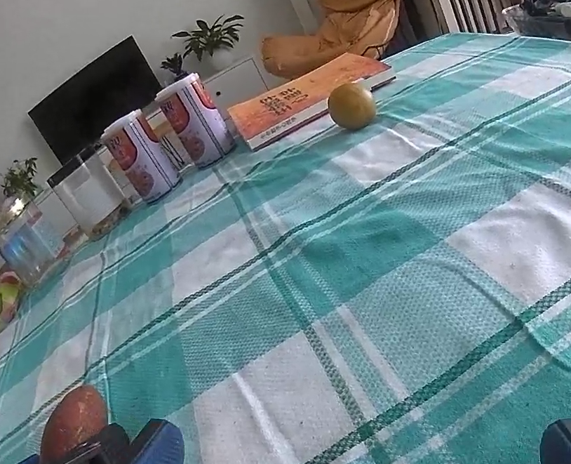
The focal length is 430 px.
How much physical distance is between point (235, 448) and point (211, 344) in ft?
0.286

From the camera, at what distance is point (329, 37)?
81.67 inches

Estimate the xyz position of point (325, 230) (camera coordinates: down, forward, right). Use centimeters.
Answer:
(-0.1, 30.3, 2.8)

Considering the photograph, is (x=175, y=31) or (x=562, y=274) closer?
(x=562, y=274)

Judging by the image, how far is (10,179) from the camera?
2.641m

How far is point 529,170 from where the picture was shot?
0.827 feet

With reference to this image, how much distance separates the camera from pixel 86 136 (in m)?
2.734

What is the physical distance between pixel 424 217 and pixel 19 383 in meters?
0.421

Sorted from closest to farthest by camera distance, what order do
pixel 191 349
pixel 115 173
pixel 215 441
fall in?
pixel 215 441
pixel 191 349
pixel 115 173

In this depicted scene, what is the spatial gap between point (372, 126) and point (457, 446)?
34.1 cm

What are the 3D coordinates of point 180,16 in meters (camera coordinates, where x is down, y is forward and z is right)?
(-1.468, 2.626, -0.754)

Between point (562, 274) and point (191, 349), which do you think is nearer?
point (562, 274)

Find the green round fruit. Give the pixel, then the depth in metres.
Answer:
(351, 103), 0.421 metres

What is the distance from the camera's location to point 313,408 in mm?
187

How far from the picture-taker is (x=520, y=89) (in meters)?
0.357

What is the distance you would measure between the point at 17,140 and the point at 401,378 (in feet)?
10.595

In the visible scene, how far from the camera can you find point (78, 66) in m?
2.567

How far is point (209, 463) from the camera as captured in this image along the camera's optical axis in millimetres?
187

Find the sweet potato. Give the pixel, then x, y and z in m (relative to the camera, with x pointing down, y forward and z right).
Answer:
(71,431), at (0.112, 0.220, -0.135)
